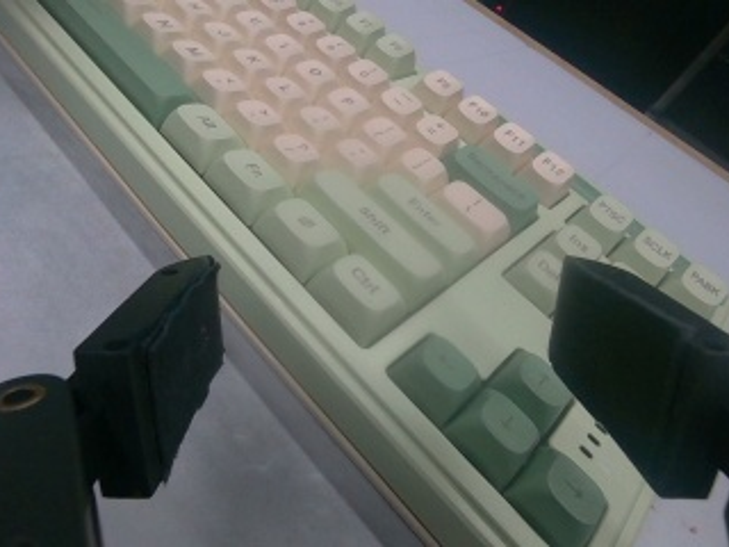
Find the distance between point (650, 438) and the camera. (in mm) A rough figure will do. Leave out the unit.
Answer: 78
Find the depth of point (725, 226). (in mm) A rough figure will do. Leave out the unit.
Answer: 315
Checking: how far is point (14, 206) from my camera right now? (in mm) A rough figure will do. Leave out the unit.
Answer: 138
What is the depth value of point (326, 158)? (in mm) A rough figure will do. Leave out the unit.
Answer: 162
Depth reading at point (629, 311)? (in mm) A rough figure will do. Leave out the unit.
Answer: 82
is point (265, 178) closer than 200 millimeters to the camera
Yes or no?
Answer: yes
